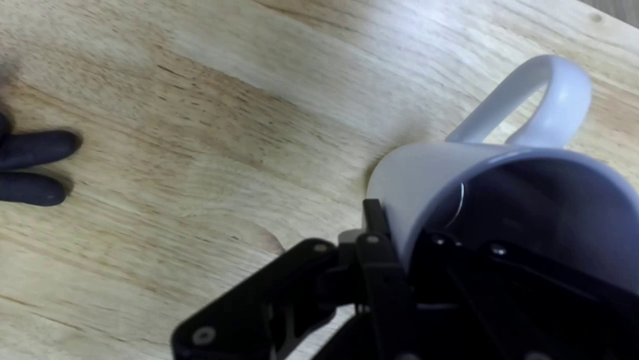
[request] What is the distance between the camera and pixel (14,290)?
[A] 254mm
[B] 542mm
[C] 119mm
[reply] [A]
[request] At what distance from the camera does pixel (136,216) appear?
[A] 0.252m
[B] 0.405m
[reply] [A]
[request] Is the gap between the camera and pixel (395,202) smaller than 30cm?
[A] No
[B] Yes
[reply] [B]
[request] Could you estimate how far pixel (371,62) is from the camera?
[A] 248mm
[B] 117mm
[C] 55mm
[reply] [A]
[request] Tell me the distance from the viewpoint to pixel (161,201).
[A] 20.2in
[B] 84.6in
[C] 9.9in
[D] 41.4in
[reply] [C]
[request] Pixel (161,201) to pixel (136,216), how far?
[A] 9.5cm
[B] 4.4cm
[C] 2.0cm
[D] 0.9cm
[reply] [C]
